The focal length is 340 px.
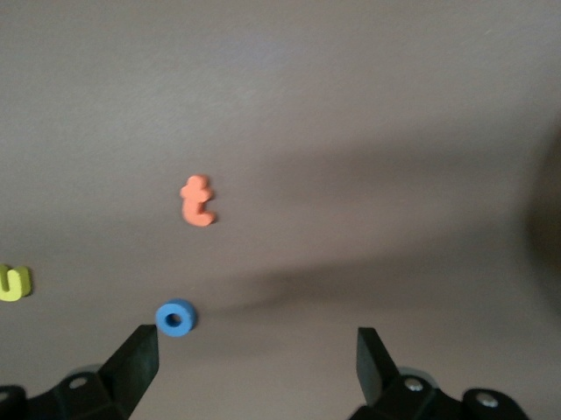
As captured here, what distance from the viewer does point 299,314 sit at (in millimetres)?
225

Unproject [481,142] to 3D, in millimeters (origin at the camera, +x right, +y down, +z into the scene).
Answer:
(112, -39, 190)

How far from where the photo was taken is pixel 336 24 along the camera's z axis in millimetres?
183

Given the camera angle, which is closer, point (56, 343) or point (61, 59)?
point (61, 59)

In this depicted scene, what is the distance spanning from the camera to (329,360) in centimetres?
23.0

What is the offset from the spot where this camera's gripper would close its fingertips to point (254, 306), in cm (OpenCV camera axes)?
(-0.8, 0.4, 6.3)

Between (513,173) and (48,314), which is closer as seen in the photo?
(513,173)

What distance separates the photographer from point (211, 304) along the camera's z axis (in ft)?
0.752

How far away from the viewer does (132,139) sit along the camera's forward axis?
0.684ft

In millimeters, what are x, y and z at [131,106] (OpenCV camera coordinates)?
(-92, -64, 204)

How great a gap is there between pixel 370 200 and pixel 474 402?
0.124m

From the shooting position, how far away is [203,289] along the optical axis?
0.745 ft

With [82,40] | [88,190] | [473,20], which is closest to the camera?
[473,20]

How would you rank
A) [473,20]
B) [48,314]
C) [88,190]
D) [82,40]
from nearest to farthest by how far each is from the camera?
[473,20] < [82,40] < [88,190] < [48,314]

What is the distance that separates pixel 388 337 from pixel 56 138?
24.9 centimetres

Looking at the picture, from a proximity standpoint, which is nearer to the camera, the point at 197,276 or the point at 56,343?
the point at 197,276

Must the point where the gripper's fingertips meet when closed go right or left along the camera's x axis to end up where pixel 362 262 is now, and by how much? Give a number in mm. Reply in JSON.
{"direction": "right", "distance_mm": 61}

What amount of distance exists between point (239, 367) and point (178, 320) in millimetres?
54

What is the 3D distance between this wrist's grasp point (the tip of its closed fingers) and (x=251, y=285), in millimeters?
61

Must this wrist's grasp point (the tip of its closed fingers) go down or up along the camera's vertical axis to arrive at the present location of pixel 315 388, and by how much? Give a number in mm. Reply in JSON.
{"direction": "down", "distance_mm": 65}

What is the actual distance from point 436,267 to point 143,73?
21.2cm

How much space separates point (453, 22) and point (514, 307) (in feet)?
0.565

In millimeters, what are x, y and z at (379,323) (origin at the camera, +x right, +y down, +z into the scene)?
(63, 73, 221)

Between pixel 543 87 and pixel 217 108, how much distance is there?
0.179m

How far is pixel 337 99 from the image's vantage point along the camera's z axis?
0.192 meters

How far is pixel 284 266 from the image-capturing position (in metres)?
0.218

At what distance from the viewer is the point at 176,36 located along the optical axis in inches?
7.57
